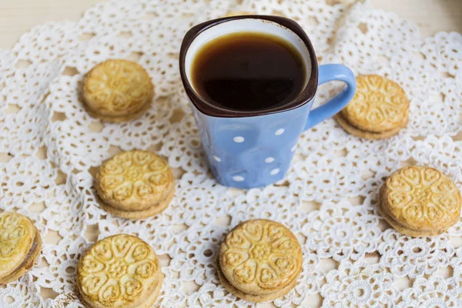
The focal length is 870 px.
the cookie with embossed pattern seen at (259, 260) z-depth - 53.8cm
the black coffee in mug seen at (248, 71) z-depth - 53.7cm
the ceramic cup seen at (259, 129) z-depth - 52.0cm
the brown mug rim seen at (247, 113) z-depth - 50.5cm
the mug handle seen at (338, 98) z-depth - 55.8cm
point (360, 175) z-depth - 59.4cm
